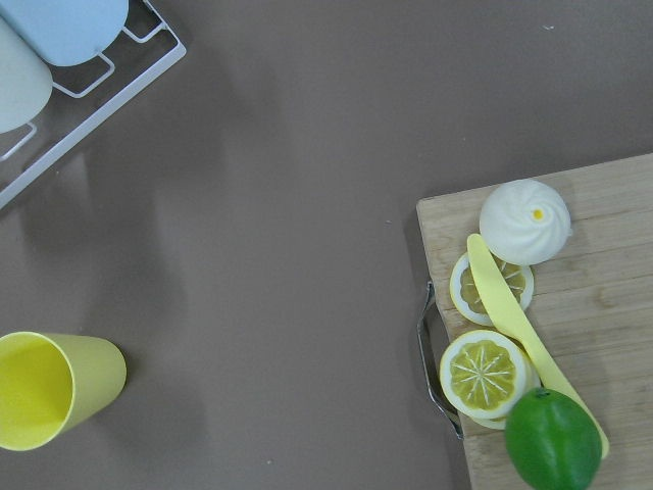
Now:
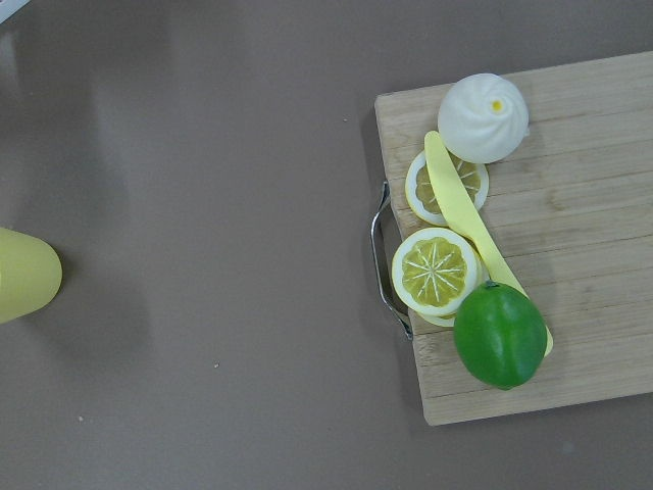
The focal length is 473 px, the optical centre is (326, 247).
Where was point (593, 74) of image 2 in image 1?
[634, 171]
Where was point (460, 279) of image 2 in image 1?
[509, 381]
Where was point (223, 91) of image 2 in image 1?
[273, 197]
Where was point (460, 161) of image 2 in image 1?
[504, 263]
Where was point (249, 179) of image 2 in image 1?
[298, 279]
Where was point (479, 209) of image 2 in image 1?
[525, 309]
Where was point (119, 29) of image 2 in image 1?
[179, 143]
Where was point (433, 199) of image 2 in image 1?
[478, 300]
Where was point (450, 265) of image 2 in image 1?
[498, 368]
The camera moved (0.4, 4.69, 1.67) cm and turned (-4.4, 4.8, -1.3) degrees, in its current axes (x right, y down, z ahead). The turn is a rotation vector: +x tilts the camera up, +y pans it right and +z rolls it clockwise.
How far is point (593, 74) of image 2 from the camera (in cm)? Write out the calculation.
In image 1: (634, 171)
Lens distortion: small
With the camera's turn undone = (634, 171) rotated by (4.4, -4.8, 1.3) degrees = (586, 144)
Disparity in y = 144 - 74 = 70 px
Pixels from centre = 144 - 247 = -103 px
Depth = (focal length * move down - pixels from centre * move ahead) / disparity = (473 * 4.69 - (-103) * 1.67) / 70 = (2218.37 - (-172.01)) / 70 = 2390.38 / 70 = 34.1 cm
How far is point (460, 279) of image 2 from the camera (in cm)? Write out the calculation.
In image 1: (509, 381)
Lens distortion: small
With the camera's turn undone = (509, 381) rotated by (4.4, -4.8, 1.3) degrees = (459, 343)
Disparity in y = 343 - 279 = 64 px
Pixels from centre = 343 - 247 = 96 px
Depth = (focal length * move down - pixels from centre * move ahead) / disparity = (473 * 4.69 - 96 * 1.67) / 64 = (2218.37 - 160.32) / 64 = 2058.05 / 64 = 32.2 cm
